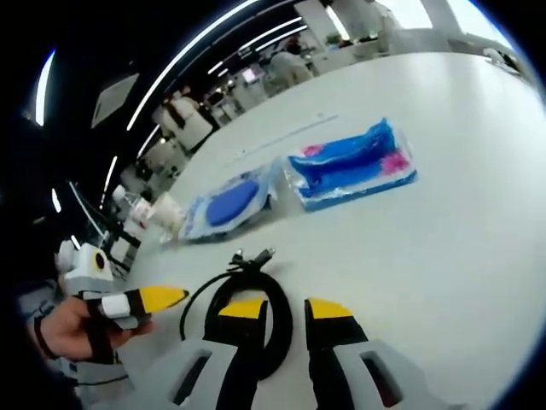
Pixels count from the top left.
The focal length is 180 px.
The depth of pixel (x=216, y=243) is 24.5 centimetres.
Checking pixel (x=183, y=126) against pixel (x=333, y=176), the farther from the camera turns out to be pixel (x=183, y=126).
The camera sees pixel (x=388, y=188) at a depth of 14.9 centimetres.
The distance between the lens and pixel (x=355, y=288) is 11.5 centimetres.
